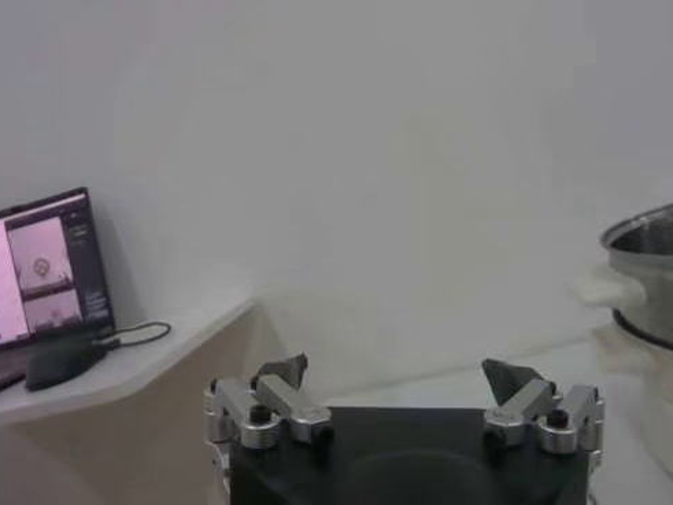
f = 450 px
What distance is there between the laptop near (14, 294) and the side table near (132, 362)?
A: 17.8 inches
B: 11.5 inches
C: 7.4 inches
A
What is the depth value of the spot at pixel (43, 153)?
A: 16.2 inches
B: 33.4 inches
B
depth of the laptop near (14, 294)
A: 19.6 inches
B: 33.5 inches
B
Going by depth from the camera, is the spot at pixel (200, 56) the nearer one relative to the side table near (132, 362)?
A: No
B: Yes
A
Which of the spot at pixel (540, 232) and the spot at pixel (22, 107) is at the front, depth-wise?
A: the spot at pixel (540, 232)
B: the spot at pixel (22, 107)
A
